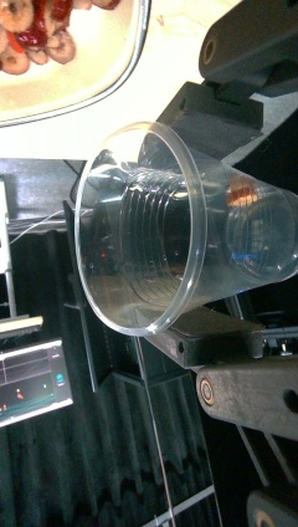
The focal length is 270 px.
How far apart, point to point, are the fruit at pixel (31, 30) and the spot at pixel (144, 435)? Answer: 7.5ft
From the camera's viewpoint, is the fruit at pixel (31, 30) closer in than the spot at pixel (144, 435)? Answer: Yes
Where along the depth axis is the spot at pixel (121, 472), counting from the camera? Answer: 6.1ft
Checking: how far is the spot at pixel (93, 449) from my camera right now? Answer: 6.0ft
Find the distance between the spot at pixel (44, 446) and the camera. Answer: 5.7ft
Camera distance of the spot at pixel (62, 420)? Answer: 5.9ft
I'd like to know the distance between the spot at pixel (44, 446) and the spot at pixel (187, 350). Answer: 7.0ft
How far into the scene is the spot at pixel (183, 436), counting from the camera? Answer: 6.7ft
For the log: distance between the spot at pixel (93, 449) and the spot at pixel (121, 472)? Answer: 0.8ft
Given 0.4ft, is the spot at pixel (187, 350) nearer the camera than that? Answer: Yes
